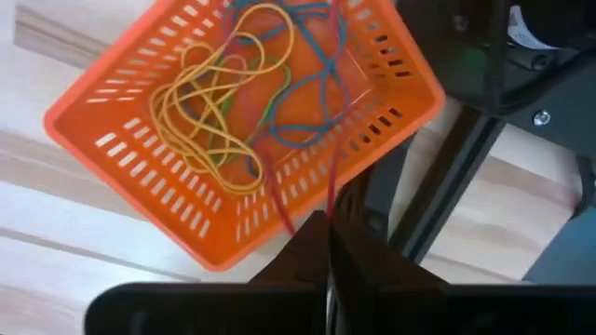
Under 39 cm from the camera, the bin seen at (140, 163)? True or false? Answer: True.
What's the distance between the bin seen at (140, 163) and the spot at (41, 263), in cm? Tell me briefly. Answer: Looks like 14.4 cm.
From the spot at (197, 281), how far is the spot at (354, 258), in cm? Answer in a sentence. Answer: I get 20.7 cm.
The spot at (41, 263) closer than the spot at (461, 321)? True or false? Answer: False.
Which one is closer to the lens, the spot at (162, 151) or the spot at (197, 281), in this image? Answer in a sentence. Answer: It looks like the spot at (162, 151) is nearer.
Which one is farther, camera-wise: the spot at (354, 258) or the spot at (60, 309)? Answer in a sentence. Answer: That's the spot at (60, 309).
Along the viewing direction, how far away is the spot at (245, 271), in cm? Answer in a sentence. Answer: Its depth is about 24.2 cm.
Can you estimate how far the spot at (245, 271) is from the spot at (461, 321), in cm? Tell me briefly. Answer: roughly 22.4 cm
